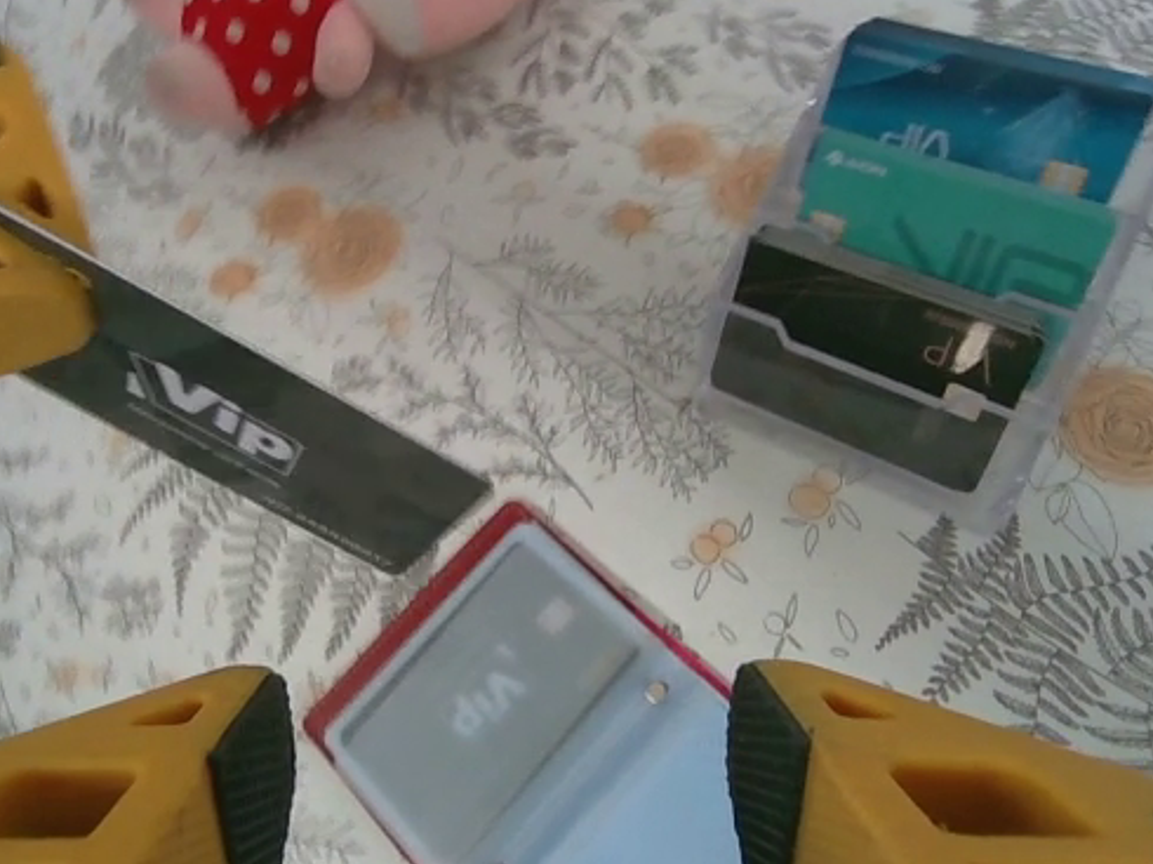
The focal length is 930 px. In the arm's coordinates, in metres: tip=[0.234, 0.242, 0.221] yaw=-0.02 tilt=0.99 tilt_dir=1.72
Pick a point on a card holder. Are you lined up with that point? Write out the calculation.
Card holder: at (384, 636)
Spot straight below the gripper: (688, 828)
Gap right in the picture ~ -0.096 m
Gap up in the picture ~ 0.060 m
Picture right, in the arm's axes = (cos(yaw), sin(yaw)) = (cos(-0.02), sin(-0.02)) = (1.000, -0.020)
Picture up, in the arm's axes = (-sin(yaw), cos(yaw)) = (0.020, 1.000)
Move = gap right * picture right + gap up * picture up = -0.096 * (1.000, -0.020) + 0.060 * (0.020, 1.000) = (-0.095, 0.062) m
New position = tip + move = (0.234, 0.242) + (-0.095, 0.062) = (0.139, 0.304) m
Distance to move = sqrt((-0.095)**2 + 0.062**2) = 0.113 m
Lined up (within 0.02 m)? 0.113 >= 0.02, so no
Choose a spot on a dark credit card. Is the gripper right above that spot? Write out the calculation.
Dark credit card: at (257, 436)
Spot straight below the gripper: (688, 828)
Gap right in the picture ~ -0.049 m
Gap up in the picture ~ 0.049 m
Picture right, in the arm's axes = (cos(yaw), sin(yaw)) = (cos(-0.02), sin(-0.02)) = (1.000, -0.020)
Picture up, in the arm's axes = (-sin(yaw), cos(yaw)) = (0.020, 1.000)
Move = gap right * picture right + gap up * picture up = -0.049 * (1.000, -0.020) + 0.049 * (0.020, 1.000) = (-0.048, 0.050) m
New position = tip + move = (0.234, 0.242) + (-0.048, 0.050) = (0.186, 0.292) m
Distance to move = sqrt((-0.048)**2 + 0.050**2) = 0.069 m
Lined up (within 0.02 m)? 0.069 >= 0.02, so no
